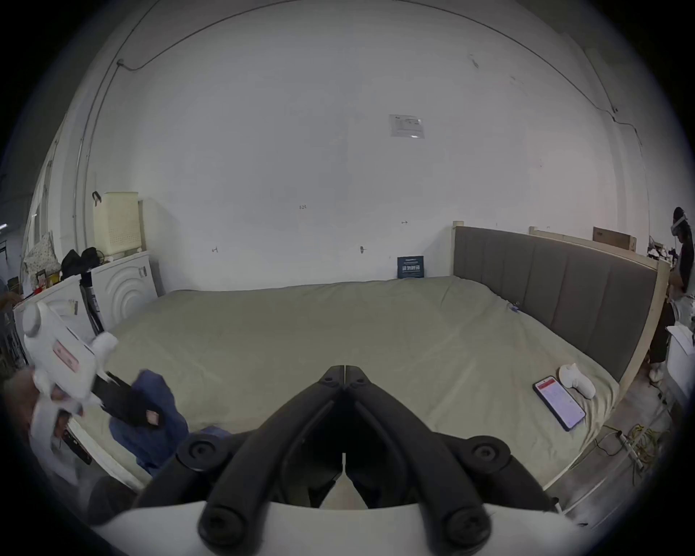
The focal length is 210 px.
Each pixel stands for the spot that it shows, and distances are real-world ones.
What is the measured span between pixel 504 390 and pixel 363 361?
357 mm

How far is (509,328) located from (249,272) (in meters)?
1.370

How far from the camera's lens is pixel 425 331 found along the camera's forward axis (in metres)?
0.605

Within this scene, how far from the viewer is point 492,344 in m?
0.476

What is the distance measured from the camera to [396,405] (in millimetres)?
69

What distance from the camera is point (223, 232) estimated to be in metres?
1.160

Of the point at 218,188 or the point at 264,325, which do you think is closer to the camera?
the point at 264,325

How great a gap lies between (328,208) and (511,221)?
4.431 ft

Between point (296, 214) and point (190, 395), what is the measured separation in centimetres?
104.6

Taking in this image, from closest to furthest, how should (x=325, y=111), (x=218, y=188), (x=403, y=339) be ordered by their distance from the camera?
(x=403, y=339)
(x=325, y=111)
(x=218, y=188)

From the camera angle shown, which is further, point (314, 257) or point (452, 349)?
point (314, 257)

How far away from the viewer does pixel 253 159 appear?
104.7cm

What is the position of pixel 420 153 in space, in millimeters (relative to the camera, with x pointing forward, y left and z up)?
(1072, -449, 772)

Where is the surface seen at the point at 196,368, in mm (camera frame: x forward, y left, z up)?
(446, 429, -256)

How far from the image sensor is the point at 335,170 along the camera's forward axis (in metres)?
1.095

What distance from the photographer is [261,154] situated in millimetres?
1042

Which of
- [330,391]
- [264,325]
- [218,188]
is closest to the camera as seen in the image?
[330,391]

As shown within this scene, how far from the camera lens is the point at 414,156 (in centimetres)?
107.7

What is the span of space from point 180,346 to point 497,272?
1.283m

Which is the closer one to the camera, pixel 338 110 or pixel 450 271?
pixel 338 110

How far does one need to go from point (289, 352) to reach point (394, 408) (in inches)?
21.36

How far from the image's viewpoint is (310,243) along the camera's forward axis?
1202 mm

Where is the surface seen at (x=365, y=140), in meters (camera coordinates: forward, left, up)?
(1.047, -0.107, 0.824)
